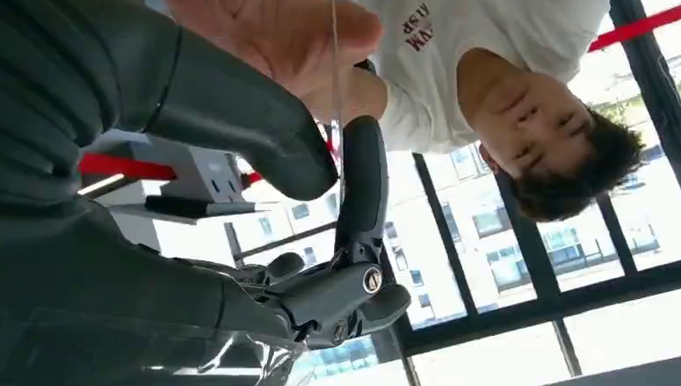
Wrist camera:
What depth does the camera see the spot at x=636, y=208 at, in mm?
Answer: about 2620 mm
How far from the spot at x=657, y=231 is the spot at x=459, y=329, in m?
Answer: about 1.555 m
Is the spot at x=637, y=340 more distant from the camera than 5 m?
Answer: no
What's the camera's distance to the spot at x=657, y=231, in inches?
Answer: about 101.6 in
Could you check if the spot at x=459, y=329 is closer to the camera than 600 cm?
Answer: yes
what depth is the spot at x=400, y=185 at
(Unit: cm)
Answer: about 318.6 cm
